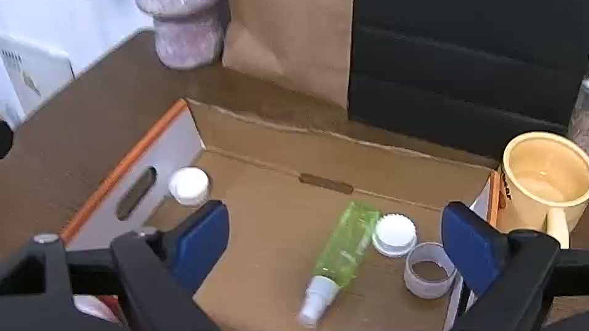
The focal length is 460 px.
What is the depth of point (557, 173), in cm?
42.1
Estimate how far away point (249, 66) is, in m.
0.64
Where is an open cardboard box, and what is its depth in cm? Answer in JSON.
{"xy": [274, 144], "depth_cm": 47.6}
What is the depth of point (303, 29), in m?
0.57
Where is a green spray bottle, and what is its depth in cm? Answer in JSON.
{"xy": [344, 243], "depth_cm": 39.4}
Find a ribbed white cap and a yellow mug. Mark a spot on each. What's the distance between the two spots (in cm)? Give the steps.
Ribbed white cap: at (394, 234), depth ≈ 40.8 cm
Yellow mug: at (548, 181), depth ≈ 42.7 cm
Gap across the image ≈ 16.7 cm
Depth gap = 42.7 - 40.8 = 1.9 cm
Total distance = √(gap across the image² + depth gap²) = √(16.7² + 1.9²) = 16.8 cm
